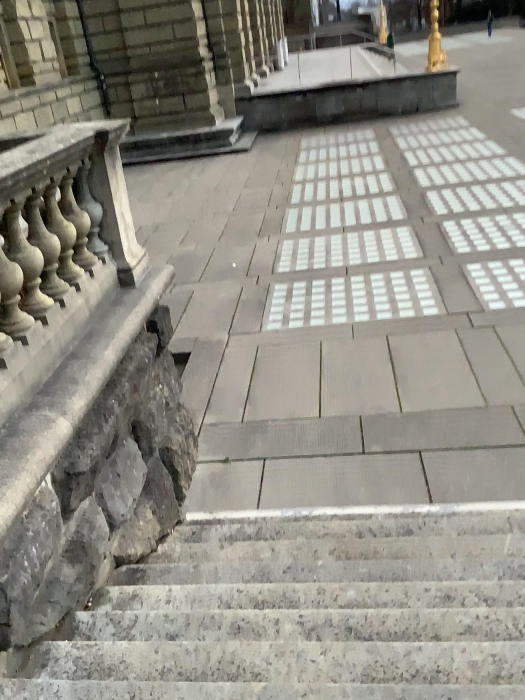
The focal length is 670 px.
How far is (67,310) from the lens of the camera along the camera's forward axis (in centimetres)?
388

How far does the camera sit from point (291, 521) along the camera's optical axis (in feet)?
15.3

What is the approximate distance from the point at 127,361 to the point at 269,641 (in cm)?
194

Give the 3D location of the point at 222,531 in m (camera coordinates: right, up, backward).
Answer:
(-0.27, -1.22, -4.51)

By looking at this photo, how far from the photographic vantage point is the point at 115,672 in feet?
8.52

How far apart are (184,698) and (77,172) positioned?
323cm

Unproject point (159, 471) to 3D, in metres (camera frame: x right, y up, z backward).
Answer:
(-0.73, -0.86, -4.69)

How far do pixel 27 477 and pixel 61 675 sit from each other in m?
0.78

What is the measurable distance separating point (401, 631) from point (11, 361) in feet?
7.06

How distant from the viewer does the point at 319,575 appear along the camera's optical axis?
140 inches

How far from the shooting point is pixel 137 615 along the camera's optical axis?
315 cm

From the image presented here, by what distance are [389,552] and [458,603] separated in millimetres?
789

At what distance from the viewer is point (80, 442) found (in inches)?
137

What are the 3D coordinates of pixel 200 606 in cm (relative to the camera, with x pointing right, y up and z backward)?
(-30, -125, -324)

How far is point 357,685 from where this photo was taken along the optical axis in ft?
7.84

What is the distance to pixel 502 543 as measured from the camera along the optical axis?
3811mm

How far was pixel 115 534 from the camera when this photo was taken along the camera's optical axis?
13.0 ft
